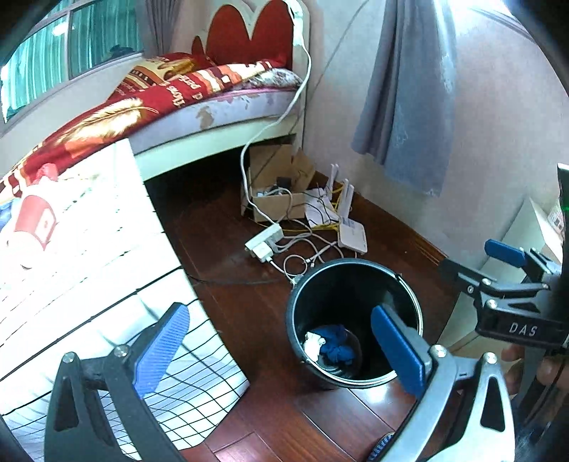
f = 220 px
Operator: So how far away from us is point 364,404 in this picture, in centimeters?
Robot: 39.0
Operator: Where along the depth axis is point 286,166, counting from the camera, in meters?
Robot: 0.950
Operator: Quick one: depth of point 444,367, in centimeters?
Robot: 5.2
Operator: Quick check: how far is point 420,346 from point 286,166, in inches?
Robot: 38.0
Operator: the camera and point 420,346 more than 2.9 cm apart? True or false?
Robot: true
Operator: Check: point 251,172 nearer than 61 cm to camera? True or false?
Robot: false
